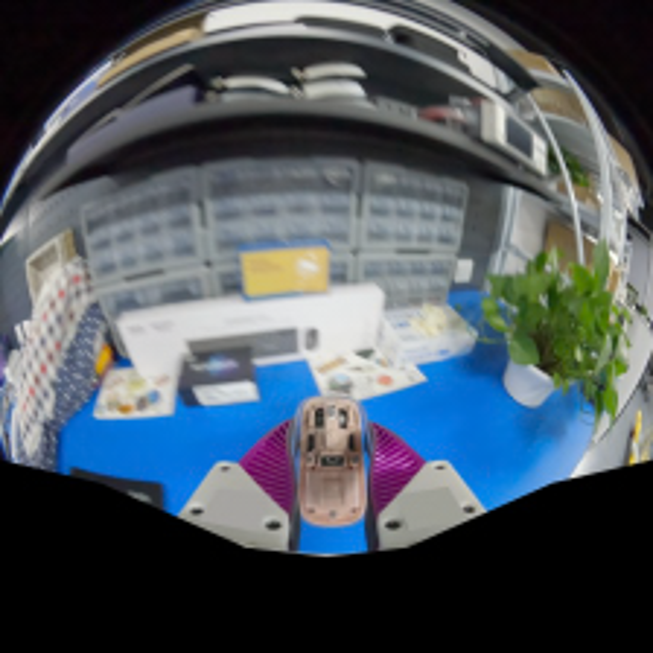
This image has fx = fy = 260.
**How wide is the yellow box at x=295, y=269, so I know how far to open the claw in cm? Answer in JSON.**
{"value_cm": 7.6}

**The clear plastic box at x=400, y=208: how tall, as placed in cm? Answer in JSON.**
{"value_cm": 37.4}

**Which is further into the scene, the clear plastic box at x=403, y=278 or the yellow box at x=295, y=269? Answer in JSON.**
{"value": "clear plastic box"}

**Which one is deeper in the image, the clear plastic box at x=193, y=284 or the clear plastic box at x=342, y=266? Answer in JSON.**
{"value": "clear plastic box at x=342, y=266"}

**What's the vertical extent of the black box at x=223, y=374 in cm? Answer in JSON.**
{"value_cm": 5.7}

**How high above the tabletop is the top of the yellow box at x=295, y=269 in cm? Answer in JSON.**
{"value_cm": 22.9}

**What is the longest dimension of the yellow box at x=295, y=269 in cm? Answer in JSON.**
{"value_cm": 14.4}

